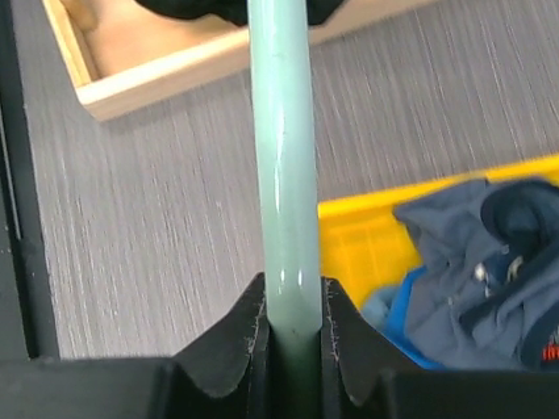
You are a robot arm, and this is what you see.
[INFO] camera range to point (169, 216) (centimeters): 51.7
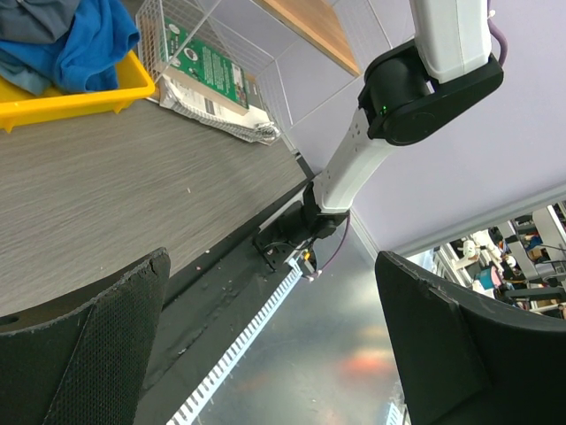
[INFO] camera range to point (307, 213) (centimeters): 61.6
